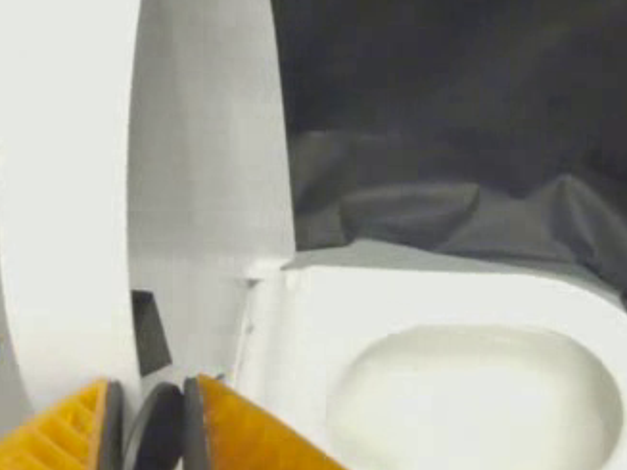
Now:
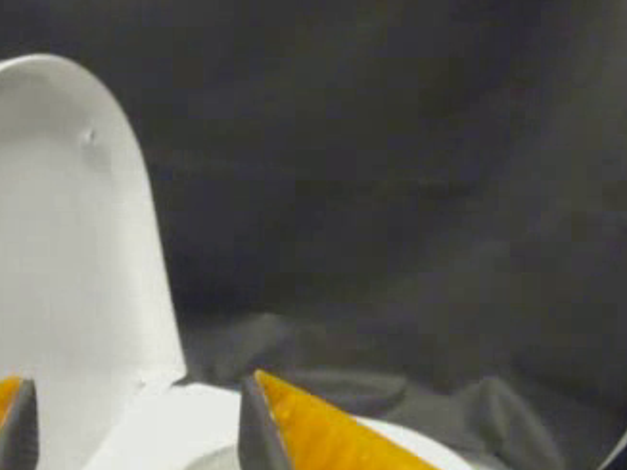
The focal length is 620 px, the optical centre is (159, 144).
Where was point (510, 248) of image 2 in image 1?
[577, 41]
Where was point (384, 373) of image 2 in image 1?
[453, 181]
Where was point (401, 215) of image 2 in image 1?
[459, 13]
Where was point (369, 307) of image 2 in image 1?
[434, 117]
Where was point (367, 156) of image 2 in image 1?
out of view
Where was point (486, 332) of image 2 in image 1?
[557, 133]
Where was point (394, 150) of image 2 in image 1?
out of view
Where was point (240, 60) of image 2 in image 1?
out of view
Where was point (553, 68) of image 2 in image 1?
out of view
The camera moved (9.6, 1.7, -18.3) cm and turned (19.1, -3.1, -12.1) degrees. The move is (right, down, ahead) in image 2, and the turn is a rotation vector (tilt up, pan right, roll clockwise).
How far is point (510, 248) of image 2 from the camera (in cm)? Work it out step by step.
In image 1: (577, 41)
Lens distortion: too large to triangulate
Depth by eye: about 98.1 cm
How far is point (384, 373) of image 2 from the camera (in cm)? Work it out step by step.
In image 1: (453, 181)
Lens distortion: too large to triangulate
Depth by eye: about 113.7 cm
